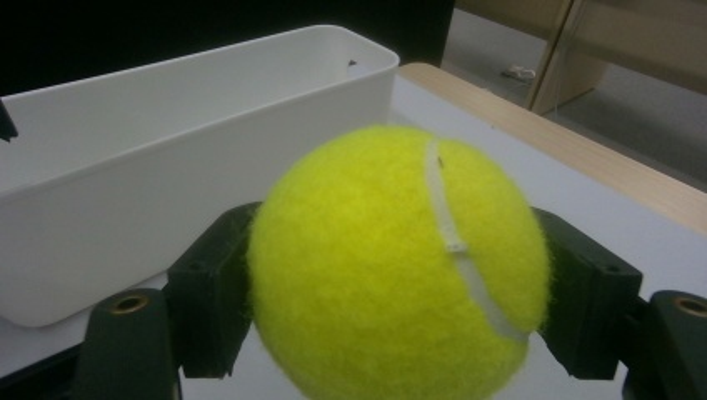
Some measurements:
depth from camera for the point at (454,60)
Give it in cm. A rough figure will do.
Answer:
approx. 215 centimetres
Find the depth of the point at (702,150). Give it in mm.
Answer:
approx. 1538 millimetres
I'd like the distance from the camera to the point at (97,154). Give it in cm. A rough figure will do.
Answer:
approx. 24 centimetres
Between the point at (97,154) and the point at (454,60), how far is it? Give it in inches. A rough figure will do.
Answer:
approx. 87 inches
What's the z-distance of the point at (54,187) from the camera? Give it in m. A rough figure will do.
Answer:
approx. 0.16 metres
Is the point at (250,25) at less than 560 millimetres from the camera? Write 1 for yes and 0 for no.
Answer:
0
